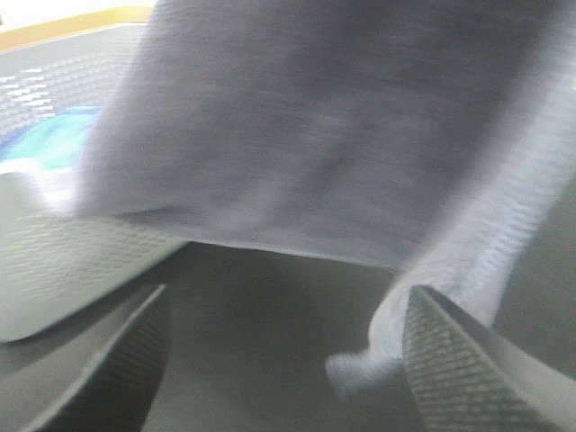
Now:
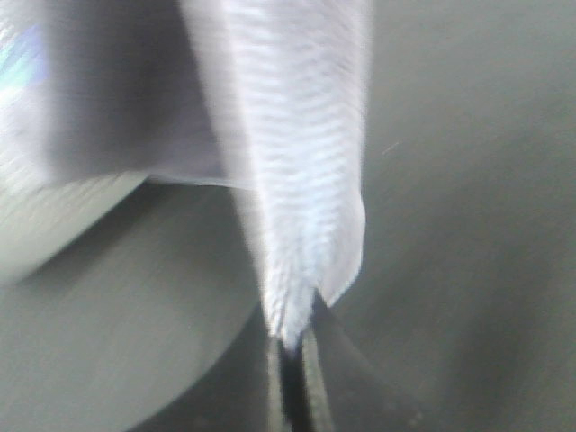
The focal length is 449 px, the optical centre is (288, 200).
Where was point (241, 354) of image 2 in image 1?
on the gripper
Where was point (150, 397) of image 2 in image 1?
out of view
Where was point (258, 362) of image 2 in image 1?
on the gripper
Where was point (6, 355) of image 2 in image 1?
out of view
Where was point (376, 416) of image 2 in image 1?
on the gripper
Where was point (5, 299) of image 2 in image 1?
out of view
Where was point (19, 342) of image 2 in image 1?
out of view
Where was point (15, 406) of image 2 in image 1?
out of view
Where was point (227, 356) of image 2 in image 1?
on the gripper
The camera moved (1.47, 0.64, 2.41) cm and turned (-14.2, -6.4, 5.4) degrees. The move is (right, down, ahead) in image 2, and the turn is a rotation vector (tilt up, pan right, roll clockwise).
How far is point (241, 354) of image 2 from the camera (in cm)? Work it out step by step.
Match in image 1: it moves with the camera, so can't triangulate
Estimated depth ≈ 8.3 cm
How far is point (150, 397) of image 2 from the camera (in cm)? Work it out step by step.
Match in image 1: out of view, so can't triangulate
Estimated depth ≈ 33.6 cm
